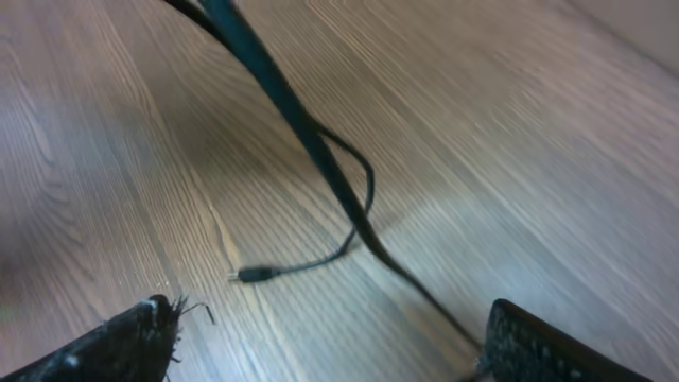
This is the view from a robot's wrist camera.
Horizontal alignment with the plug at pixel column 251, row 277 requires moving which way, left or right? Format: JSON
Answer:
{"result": "left"}
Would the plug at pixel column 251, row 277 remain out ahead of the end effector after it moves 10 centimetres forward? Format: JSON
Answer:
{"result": true}
